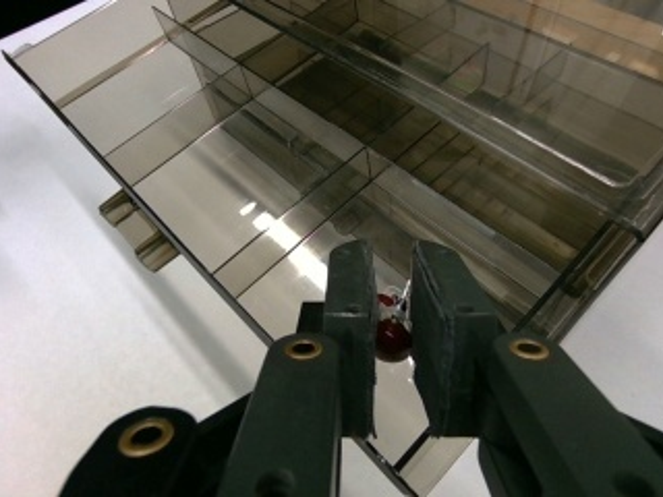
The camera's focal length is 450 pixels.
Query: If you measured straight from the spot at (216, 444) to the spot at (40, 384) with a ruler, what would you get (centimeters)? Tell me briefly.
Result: I'd say 19.5 cm.
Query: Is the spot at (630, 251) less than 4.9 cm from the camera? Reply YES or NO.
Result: NO
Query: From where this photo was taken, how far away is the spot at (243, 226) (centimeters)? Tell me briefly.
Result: Roughly 25.2 cm from the viewpoint.
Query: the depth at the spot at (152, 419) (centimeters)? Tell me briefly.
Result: Close to 5.9 cm.
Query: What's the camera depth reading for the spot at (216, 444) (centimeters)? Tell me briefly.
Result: Roughly 6.3 cm.
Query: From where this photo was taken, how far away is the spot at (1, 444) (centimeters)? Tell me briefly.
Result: Roughly 20.0 cm.
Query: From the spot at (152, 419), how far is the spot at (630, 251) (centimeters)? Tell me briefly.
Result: Straight line: 10.7 cm.
